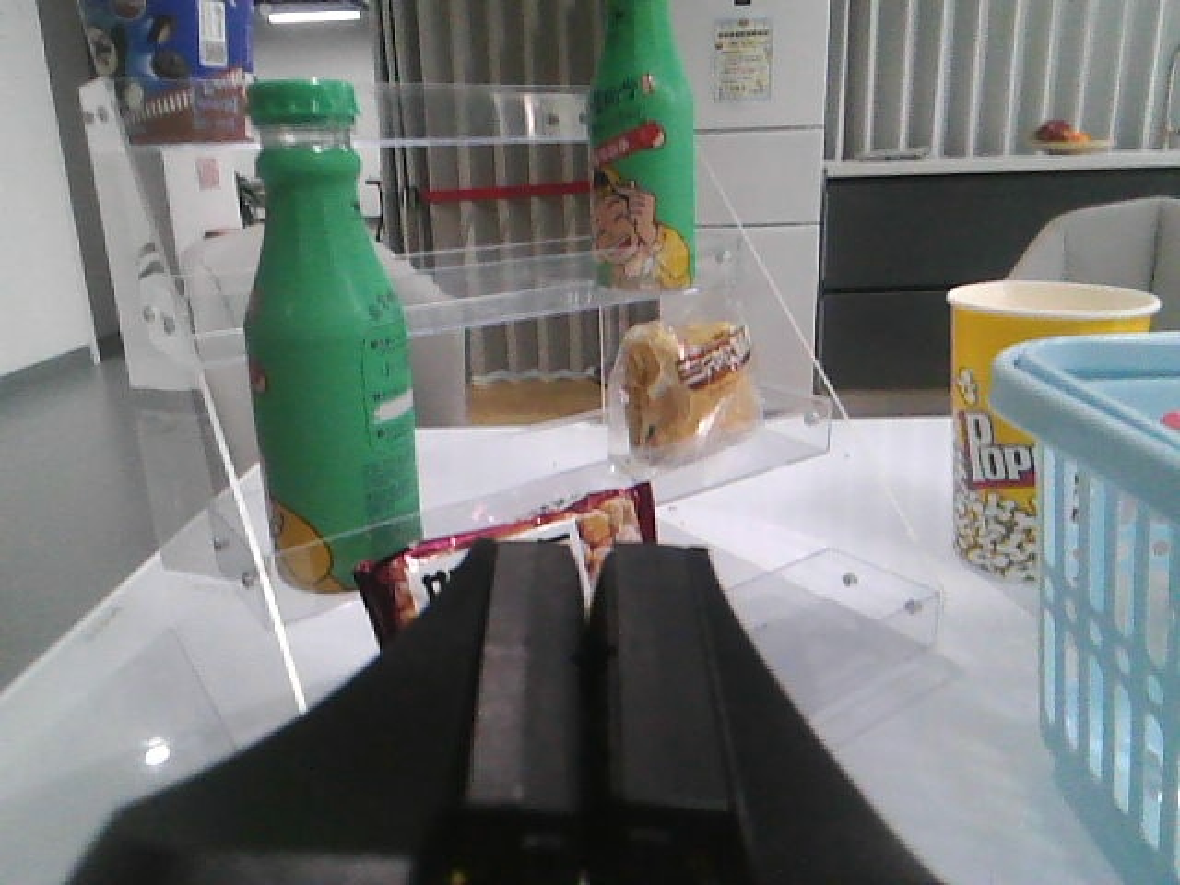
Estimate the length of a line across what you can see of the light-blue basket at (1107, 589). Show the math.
Real size ≈ 20.7 cm
Edges: (1085, 336), (1085, 823)
Size in the image = 823 - 336 = 487 px
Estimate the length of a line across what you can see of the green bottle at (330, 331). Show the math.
Real size ≈ 6.3 cm
Edges: (246, 341), (406, 323)
Size in the image = √((406 - 246)² + (341 - 323)²) = 161 px
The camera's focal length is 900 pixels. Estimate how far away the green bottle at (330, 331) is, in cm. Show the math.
Depth = focal length · real size / size in the image = 900 · 6.3 / 161 = 35.2 cm
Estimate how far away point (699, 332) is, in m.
0.50
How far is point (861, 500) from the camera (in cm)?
72.9
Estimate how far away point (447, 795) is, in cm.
6.9
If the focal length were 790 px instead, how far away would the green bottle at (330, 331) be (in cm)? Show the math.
Depth = focal length · real size / size in the image = 790 · 6.3 / 161 = 30.9 cm
